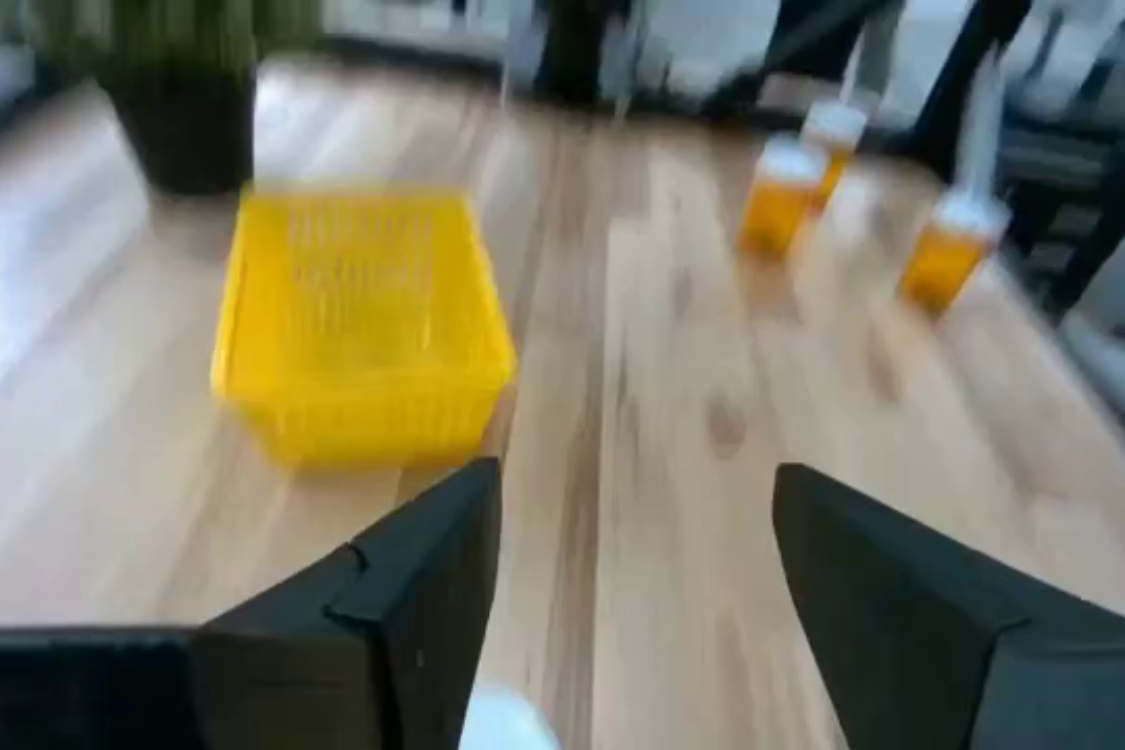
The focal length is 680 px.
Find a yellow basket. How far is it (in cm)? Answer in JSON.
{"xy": [365, 357], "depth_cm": 34.6}
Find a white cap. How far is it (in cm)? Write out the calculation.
Position in the image: (838, 121)
Edges: (807, 114), (863, 130)
Size in the image = sqrt((863 - 807)^2 + (130 - 114)^2) = 58 px
Physical size: about 4.6 cm
Depth = focal length * physical size / size in the image = 680 * 4.6 / 58 = 53.9 cm
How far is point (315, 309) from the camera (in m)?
0.36
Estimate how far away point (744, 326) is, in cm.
42.2
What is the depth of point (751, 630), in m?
0.27
